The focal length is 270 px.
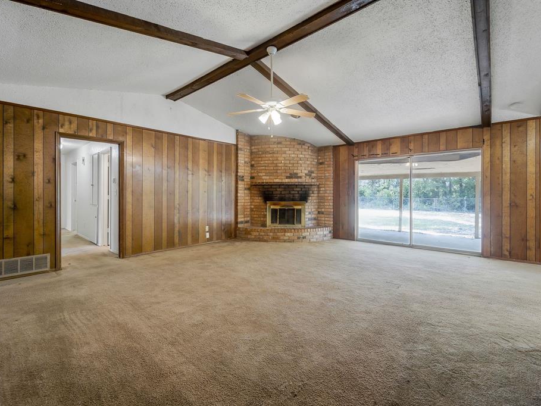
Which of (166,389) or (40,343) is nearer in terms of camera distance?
(166,389)

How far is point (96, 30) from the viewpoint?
9.10 ft

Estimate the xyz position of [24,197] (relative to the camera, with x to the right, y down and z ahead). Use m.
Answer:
(-3.45, -0.07, 3.72)

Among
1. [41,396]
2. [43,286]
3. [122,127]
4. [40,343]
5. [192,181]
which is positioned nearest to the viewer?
[41,396]

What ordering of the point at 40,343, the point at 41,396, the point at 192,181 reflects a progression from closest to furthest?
the point at 41,396, the point at 40,343, the point at 192,181

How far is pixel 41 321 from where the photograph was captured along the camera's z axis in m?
2.35

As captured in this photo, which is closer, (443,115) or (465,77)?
(465,77)

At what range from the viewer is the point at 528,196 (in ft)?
14.9

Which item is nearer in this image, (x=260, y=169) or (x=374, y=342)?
(x=374, y=342)

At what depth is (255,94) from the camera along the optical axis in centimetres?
474

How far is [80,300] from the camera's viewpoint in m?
2.84

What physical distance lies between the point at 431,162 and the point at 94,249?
7.36 metres

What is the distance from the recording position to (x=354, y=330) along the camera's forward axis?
221 cm

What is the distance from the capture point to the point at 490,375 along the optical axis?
66.7 inches

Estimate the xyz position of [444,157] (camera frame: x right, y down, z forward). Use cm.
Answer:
(368, -96, 569)

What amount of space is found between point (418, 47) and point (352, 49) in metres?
0.78

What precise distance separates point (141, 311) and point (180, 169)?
11.4 feet

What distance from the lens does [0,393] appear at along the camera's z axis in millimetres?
1497

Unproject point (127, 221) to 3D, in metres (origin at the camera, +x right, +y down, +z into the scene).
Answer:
(-2.55, 0.32, 4.76)

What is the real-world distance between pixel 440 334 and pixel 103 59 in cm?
467

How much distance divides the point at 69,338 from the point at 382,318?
261 centimetres

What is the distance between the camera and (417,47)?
10.7 ft

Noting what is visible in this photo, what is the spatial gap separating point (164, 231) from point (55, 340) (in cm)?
330
